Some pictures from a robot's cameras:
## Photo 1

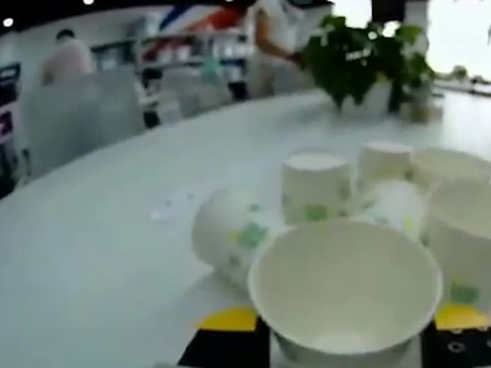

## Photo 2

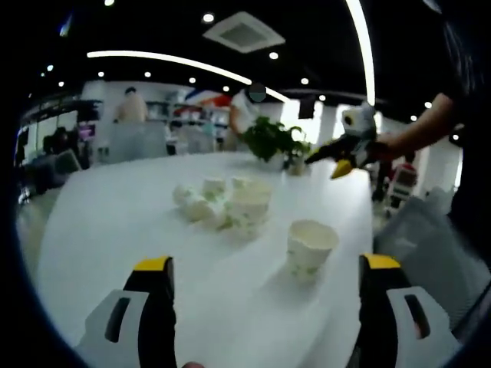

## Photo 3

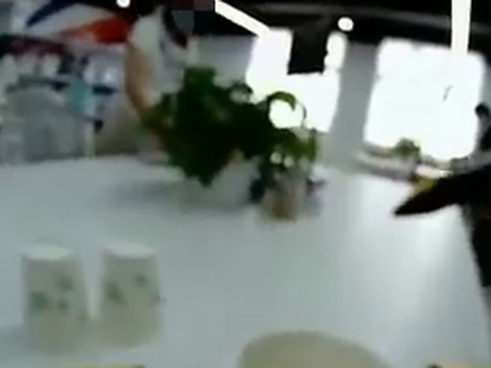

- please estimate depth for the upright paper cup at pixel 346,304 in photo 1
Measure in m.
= 0.12
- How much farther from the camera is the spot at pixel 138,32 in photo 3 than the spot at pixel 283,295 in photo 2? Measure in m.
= 1.31
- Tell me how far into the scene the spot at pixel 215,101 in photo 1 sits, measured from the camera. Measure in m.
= 2.59
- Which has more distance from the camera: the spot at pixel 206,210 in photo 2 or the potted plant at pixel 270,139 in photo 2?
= potted plant at pixel 270,139 in photo 2
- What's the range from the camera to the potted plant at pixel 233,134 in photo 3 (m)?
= 0.76
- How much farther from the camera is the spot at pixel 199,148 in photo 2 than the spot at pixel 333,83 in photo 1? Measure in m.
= 1.92
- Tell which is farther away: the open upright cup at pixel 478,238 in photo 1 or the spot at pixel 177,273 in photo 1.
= spot at pixel 177,273 in photo 1
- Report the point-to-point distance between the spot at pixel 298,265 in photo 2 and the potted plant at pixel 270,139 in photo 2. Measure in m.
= 0.70
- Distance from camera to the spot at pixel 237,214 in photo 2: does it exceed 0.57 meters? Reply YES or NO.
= NO
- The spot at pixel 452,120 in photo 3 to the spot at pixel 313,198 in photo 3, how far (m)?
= 4.64
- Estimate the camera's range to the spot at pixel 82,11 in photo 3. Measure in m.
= 4.83
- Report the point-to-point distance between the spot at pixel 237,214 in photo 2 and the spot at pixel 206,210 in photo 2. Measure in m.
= 0.07
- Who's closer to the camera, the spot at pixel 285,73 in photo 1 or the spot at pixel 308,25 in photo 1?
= spot at pixel 285,73 in photo 1
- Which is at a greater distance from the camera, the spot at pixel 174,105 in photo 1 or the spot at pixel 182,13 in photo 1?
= spot at pixel 182,13 in photo 1
